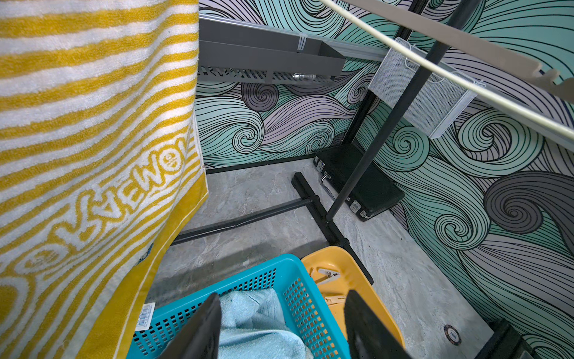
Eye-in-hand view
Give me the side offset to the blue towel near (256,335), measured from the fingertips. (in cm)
4.5 to the left
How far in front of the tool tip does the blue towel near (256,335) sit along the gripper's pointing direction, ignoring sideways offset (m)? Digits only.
0.127
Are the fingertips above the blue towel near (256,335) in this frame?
yes
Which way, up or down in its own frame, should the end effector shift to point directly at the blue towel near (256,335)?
down
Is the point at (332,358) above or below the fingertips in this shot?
below
